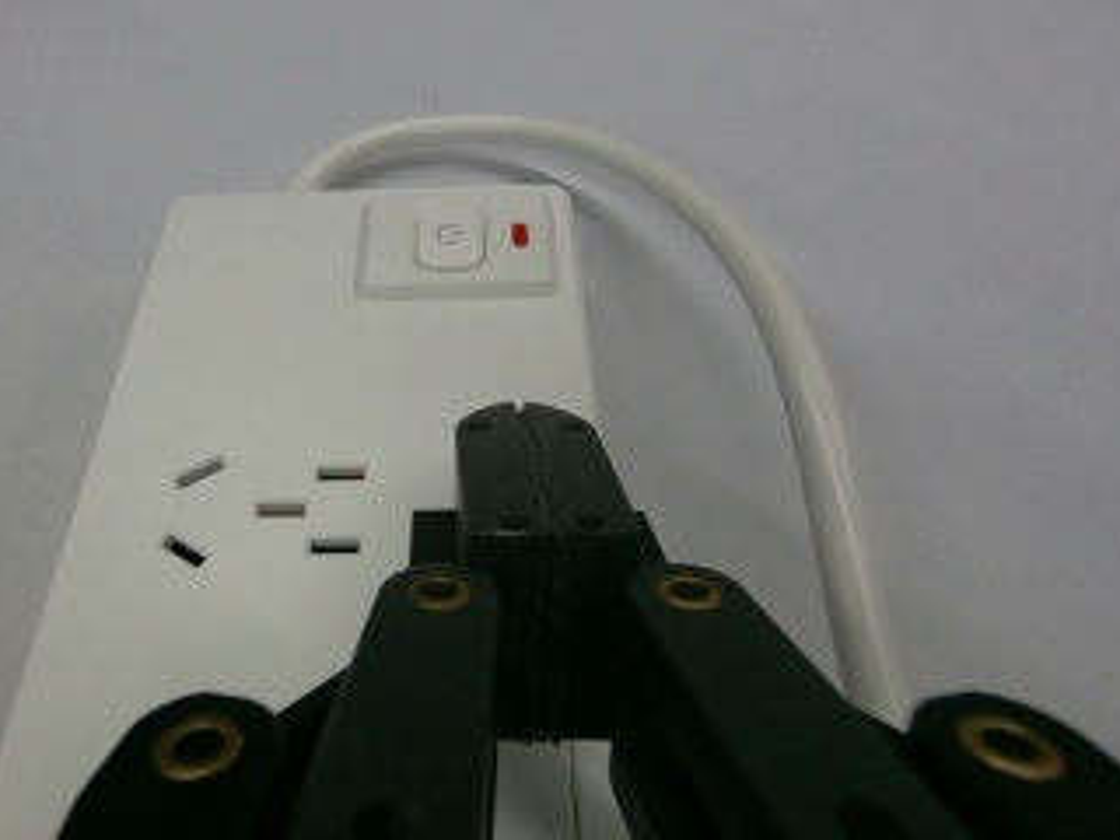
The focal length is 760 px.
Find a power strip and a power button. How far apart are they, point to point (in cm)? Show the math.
Power strip: pixel (355, 316), depth: about 14.0 cm
Power button: pixel (453, 225), depth: about 14.9 cm
Gap in the image plane: about 2.6 cm
Depth gap = 14.9 - 14.0 = 0.9 cm
Total distance = sqrt(gap in the image plane^2 + depth gap^2) = sqrt(2.6^2 + 0.9^2) = 2.8 cm
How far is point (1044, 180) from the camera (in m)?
0.19
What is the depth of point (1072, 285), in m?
0.17
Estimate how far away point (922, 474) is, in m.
0.14
